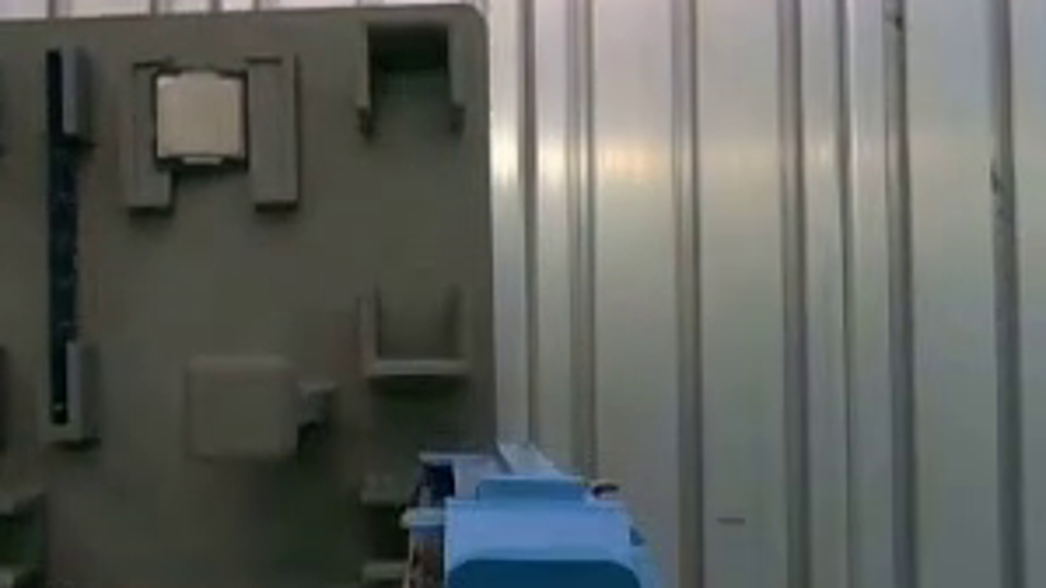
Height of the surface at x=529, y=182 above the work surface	0.000 m
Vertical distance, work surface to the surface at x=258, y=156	0.017 m
